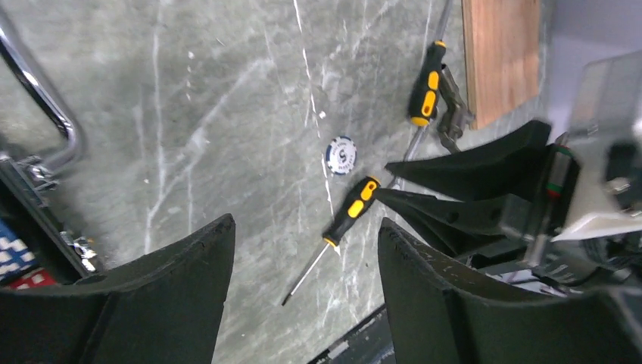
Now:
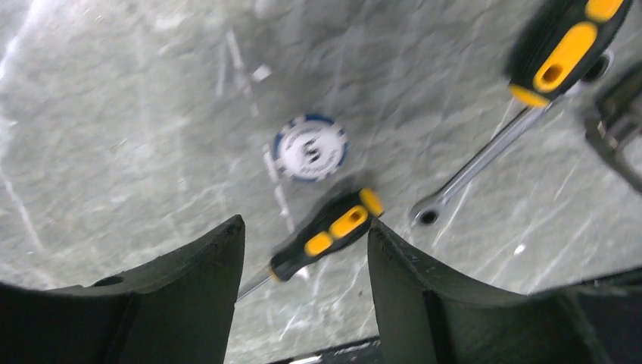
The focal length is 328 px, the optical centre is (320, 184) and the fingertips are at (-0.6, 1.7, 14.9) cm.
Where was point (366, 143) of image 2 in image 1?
[362, 152]
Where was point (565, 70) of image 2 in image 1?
[430, 108]
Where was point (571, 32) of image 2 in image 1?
[427, 94]
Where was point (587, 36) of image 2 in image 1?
[433, 95]
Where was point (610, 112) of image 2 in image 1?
[445, 129]
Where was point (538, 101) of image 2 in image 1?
[423, 123]
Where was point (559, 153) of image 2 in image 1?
[432, 156]
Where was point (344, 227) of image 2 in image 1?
[368, 193]
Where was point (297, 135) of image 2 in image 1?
[337, 146]
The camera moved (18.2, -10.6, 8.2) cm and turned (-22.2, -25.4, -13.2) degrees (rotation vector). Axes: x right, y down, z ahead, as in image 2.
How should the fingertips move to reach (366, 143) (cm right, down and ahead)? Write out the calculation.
In image 1: (362, 152)
Lens distortion: small
With the camera's turn undone = (362, 152) rotated by (22.2, 25.4, 13.2) degrees = (577, 24)
Disparity in x = 577 - 366 = 211 px
Pixels from centre = 577 - 320 = 257 px
Depth = (focal length * move right - pixels from centre * move ahead) / disparity = (328 * 18.2 - 257 * 8.2) / 211 = (5969.6 - 2107.4) / 211 = 3862.2 / 211 = 18.3 cm
Right of the camera = (x - centre x) * depth / focal length = (366 - 320) * 18.3 / 328 = 2.6 cm
Down from the camera = (y - centre y) * depth / focal length = (143 - 184) * 18.3 / 328 = -2.3 cm
From the fingertips = (right, down, depth) - fingertips = (2.6, -2.3, 18.3) - (-0.6, 1.7, 14.9) = (3.2, -4.0, 3.4) cm
Between the fingers? no
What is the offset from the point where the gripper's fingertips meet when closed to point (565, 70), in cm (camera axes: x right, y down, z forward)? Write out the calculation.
In image 1: (430, 108)
Lens distortion: small
With the camera's turn undone = (430, 108) rotated by (22.2, 25.4, 13.2) degrees = (739, -42)
Disparity in x = 739 - 565 = 174 px
Pixels from centre = 739 - 320 = 419 px
Depth = (focal length * move right - pixels from centre * move ahead) / disparity = (328 * 18.2 - 419 * 8.2) / 174 = (5969.6 - 3435.8) / 174 = 2533.8 / 174 = 14.6 cm
Right of the camera ~ 11.1 cm
Down from the camera ~ -5.1 cm
From the fingertips = (right, down, depth) - fingertips = (11.1, -5.1, 14.6) - (-0.6, 1.7, 14.9) = (11.7, -6.8, -0.3) cm
Between the fingers? no
